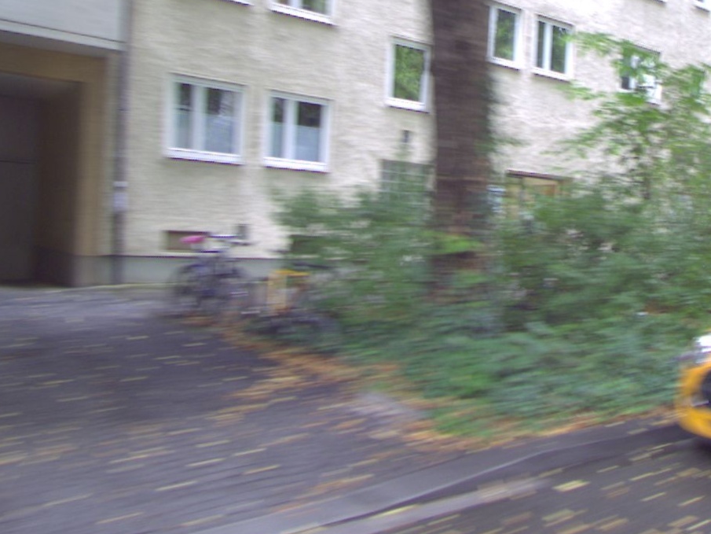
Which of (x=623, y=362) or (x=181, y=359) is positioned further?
(x=181, y=359)

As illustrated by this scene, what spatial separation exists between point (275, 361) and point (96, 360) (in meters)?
1.63

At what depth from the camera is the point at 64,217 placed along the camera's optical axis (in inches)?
551

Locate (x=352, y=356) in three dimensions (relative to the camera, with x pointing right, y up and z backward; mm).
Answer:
(-10, -773, -7118)

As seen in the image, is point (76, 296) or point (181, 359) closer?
point (181, 359)

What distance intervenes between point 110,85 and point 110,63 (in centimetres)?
34

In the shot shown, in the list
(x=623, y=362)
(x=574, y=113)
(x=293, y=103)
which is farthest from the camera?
(x=574, y=113)

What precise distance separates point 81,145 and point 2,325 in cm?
457

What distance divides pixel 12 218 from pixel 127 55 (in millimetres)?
4469

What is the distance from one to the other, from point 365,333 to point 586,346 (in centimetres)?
224

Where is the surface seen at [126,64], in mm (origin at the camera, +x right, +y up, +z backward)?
(-3680, 3185, -13264)

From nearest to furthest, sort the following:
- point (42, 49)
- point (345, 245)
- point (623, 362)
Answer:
point (623, 362) → point (345, 245) → point (42, 49)

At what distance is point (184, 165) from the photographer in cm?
1391

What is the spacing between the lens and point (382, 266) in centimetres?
895

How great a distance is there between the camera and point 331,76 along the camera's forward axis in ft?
50.0

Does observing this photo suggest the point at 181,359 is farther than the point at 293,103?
No

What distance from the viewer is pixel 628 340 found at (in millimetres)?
6611

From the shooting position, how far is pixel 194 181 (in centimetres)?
1402

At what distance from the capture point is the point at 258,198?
14.6 meters

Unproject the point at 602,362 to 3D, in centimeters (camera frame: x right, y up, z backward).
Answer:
(218, -81, -668)

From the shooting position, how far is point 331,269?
330 inches

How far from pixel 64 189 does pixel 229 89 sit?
129 inches

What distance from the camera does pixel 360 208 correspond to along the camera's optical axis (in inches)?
313
